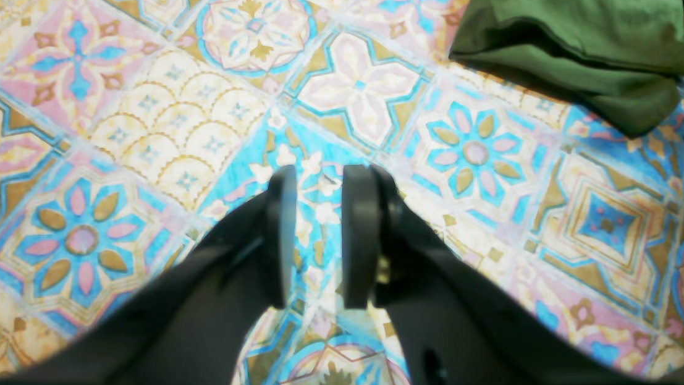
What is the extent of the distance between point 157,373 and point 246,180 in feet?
0.53

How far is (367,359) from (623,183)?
20.3 cm

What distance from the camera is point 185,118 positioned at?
8.61 inches

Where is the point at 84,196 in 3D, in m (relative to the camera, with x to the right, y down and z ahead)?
(-0.155, 0.002, 0.196)

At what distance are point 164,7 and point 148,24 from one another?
1.9 cm

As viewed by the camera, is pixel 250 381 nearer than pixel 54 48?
Yes

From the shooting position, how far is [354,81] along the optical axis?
23.8 centimetres

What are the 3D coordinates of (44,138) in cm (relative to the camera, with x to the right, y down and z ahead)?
(-19.0, -3.5, 20.7)

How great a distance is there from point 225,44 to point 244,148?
0.275 feet

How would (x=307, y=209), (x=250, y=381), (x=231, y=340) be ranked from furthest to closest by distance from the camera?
(x=307, y=209) → (x=250, y=381) → (x=231, y=340)

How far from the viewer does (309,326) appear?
181 mm

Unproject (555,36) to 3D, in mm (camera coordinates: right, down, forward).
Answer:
(136, -100, 222)

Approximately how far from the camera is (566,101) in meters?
0.25

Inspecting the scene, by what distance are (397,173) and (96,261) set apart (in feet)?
0.61

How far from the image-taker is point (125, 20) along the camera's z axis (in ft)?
0.80

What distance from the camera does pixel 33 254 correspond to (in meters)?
0.18

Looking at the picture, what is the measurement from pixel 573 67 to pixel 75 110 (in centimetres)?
33.2

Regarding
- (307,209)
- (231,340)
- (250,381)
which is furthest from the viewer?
(307,209)

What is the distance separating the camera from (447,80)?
24.5 cm

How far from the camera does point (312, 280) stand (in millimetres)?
190

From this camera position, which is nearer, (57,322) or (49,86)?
(57,322)

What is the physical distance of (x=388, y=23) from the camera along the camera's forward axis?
0.847 feet

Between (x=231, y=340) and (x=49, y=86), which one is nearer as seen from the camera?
(x=231, y=340)
